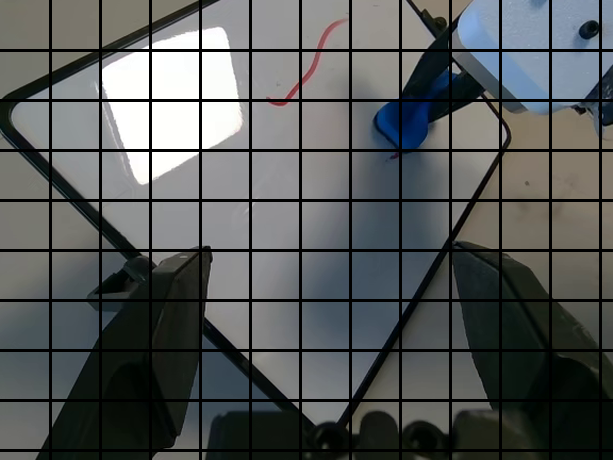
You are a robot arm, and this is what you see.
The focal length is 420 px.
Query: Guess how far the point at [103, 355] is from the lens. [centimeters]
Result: 5.3
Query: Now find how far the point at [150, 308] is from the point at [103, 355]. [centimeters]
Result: 0.9
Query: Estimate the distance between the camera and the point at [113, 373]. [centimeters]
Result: 5.0
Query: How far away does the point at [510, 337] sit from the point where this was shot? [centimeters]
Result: 6.2
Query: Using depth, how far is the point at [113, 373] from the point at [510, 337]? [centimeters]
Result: 5.5
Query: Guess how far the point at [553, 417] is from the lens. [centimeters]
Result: 5.6
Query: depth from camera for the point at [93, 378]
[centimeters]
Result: 5.0
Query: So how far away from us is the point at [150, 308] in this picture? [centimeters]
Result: 6.0
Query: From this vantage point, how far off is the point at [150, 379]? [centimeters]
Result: 5.4
